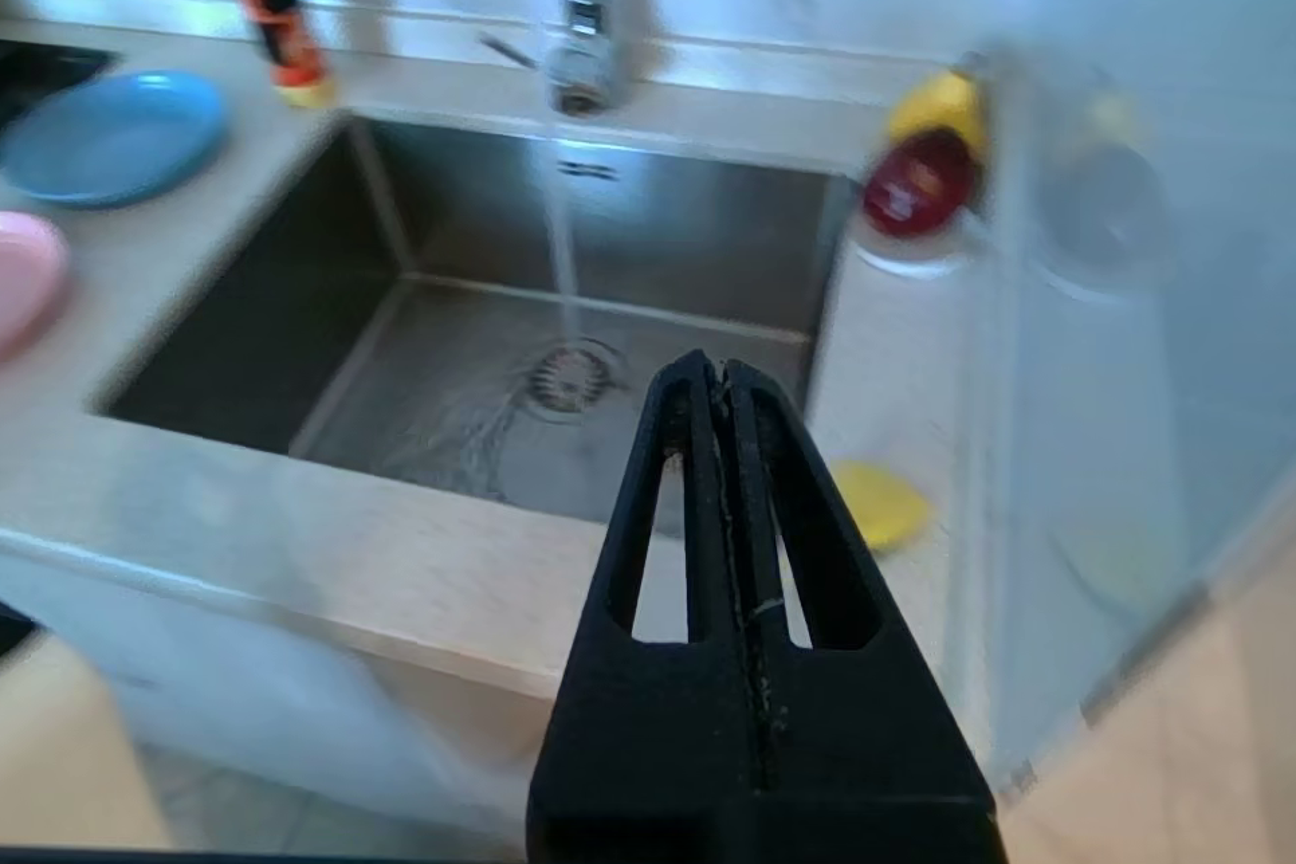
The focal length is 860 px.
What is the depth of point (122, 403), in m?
0.67
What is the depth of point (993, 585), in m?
0.47
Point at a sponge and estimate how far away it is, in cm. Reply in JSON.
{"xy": [880, 505], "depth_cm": 53.6}
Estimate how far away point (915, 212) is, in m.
0.65
